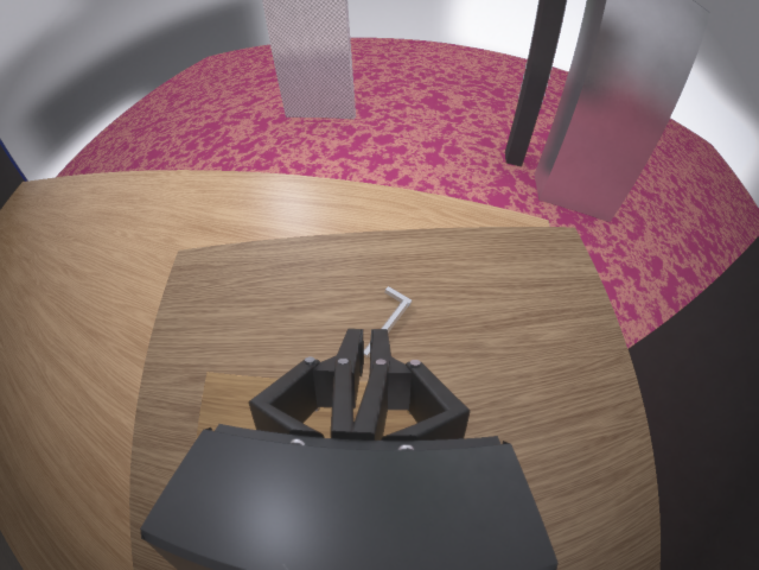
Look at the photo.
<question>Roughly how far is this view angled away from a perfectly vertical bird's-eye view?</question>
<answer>33°</answer>
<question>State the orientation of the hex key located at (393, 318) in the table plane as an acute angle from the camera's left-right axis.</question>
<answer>54°</answer>
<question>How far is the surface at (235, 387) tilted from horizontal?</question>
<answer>0°</answer>
